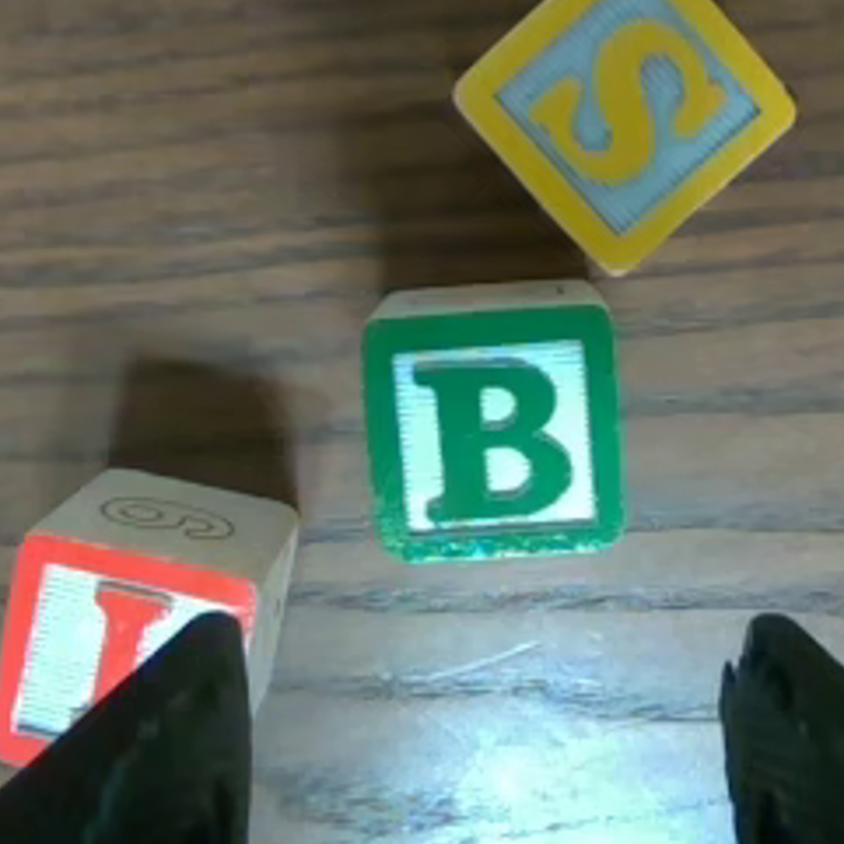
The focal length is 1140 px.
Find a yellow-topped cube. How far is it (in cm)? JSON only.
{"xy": [625, 99], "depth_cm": 13.0}
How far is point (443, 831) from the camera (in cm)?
17.2
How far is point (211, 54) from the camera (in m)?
0.161
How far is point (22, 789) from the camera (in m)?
0.066
